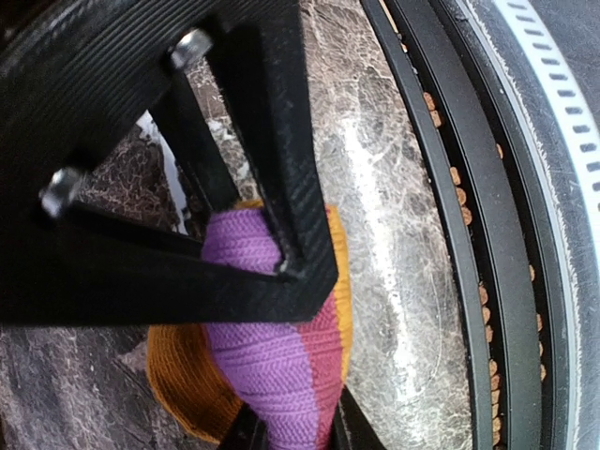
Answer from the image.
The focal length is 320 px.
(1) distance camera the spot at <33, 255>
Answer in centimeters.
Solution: ~3.1cm
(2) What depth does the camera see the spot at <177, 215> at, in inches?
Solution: ~4.6in
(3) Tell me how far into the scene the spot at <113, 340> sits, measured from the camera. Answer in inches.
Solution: ~4.3in
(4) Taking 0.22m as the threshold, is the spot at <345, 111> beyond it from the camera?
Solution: nope
